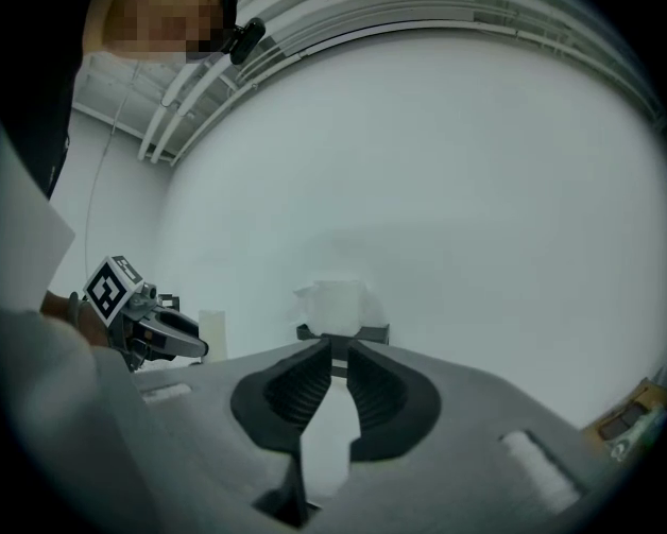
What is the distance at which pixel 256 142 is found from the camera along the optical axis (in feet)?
1.93

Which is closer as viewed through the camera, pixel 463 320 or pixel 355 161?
pixel 463 320

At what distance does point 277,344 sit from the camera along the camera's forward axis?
0.43 metres

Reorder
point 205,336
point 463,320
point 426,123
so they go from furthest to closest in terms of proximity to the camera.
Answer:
point 426,123, point 463,320, point 205,336

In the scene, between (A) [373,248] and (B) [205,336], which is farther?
(A) [373,248]

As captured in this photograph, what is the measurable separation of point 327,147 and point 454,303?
54.1cm

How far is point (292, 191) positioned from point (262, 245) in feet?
0.63

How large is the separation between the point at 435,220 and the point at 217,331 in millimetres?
460

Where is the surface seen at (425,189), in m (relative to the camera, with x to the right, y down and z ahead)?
(0.211, -0.177, 0.316)

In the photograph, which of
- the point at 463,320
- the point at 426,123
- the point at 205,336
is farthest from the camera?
the point at 426,123

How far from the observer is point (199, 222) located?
70.1 cm

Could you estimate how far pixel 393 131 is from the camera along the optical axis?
35.4 centimetres

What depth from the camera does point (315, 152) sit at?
442 millimetres

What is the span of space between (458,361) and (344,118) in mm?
751

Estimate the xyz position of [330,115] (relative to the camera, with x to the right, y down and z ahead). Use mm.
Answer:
(-10, -545, 443)

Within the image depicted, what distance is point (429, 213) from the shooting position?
12.22 inches

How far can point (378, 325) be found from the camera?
331 millimetres

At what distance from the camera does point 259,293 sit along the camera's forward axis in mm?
468

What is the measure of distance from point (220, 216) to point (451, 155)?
86.2 cm

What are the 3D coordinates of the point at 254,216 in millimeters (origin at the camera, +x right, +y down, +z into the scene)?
(-277, -177, 513)

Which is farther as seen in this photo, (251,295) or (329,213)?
(251,295)

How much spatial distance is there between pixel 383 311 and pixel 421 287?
9.3 cm

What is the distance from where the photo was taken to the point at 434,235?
304 mm
